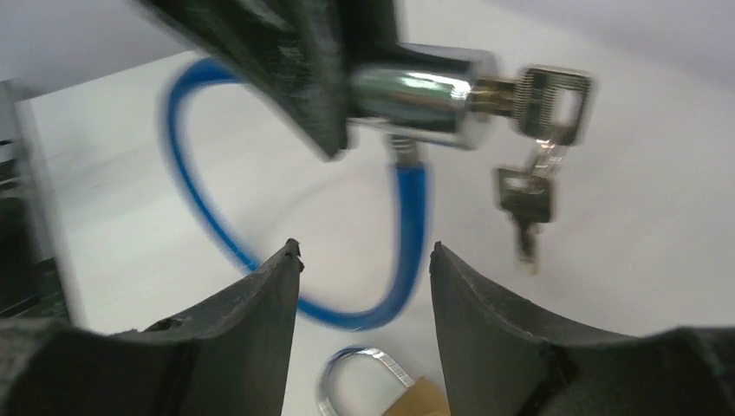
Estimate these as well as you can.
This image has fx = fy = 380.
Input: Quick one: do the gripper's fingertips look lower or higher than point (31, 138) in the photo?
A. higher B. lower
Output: B. lower
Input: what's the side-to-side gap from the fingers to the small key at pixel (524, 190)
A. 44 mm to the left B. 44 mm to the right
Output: B. 44 mm to the right
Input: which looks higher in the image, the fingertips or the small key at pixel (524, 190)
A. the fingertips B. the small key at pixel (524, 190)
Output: B. the small key at pixel (524, 190)
